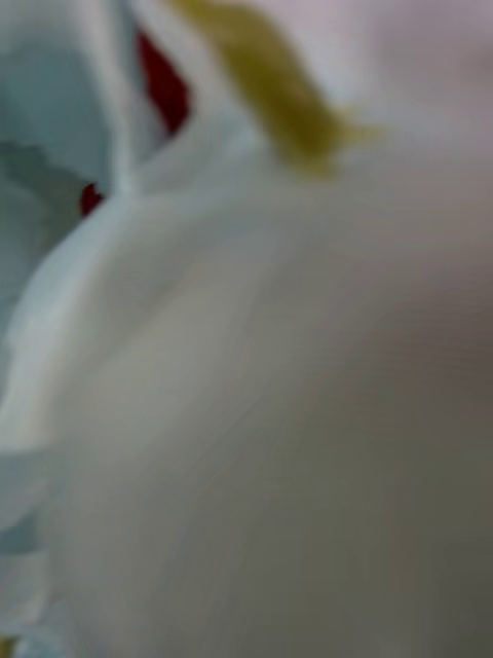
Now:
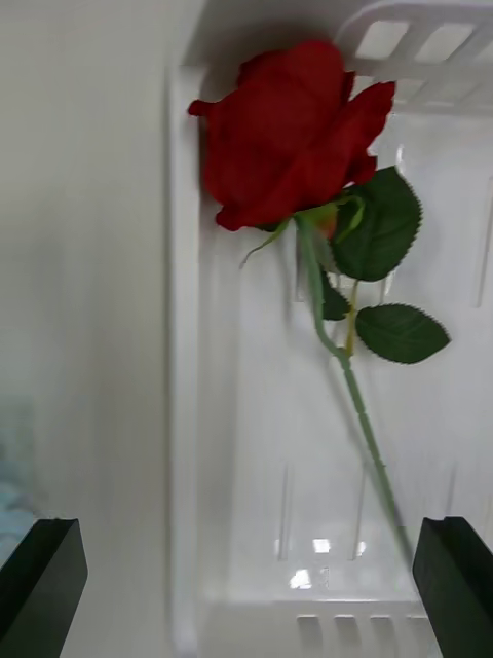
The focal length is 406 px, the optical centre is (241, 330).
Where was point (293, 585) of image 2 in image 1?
out of view
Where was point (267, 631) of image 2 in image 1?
out of view
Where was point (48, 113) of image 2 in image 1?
out of view
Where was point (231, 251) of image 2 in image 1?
out of view
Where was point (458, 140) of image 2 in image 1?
out of view
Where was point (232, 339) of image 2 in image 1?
out of view
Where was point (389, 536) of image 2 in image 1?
out of view
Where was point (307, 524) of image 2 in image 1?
out of view
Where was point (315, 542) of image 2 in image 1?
out of view
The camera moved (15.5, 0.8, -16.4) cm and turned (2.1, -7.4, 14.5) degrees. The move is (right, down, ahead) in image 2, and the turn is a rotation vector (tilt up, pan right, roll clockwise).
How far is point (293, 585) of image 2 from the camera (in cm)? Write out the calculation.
In image 1: out of view, so can't triangulate
Depth ~ 28.2 cm
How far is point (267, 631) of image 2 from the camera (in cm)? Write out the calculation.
In image 1: out of view, so can't triangulate
Depth ~ 25.6 cm
